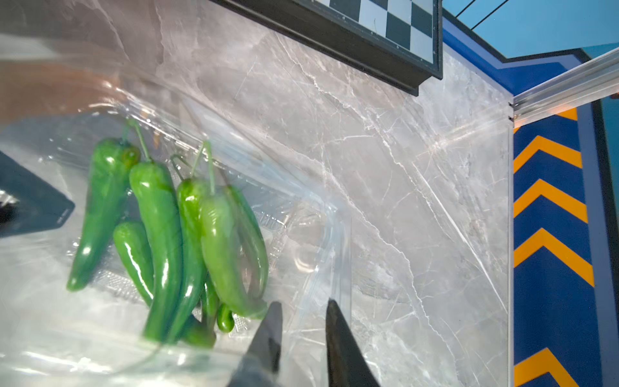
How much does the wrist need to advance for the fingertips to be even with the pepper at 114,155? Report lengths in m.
About 0.062 m.
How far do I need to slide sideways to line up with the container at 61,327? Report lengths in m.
Left: 0.162 m.
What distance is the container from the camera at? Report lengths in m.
About 0.144 m.
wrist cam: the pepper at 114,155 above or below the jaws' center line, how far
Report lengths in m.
Up: 0.047 m.
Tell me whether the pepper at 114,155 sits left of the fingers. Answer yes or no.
Yes.
